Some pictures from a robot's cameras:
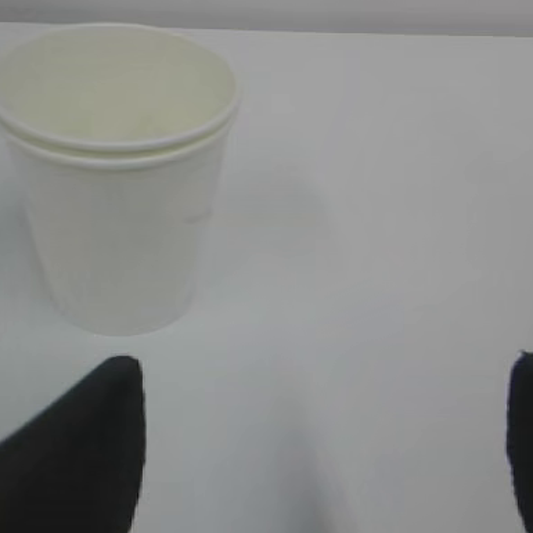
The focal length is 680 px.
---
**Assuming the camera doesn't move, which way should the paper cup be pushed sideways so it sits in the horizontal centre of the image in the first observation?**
right

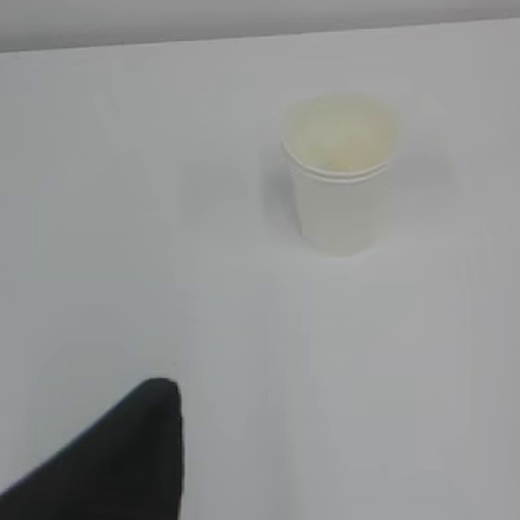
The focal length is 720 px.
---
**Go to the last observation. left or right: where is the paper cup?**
right

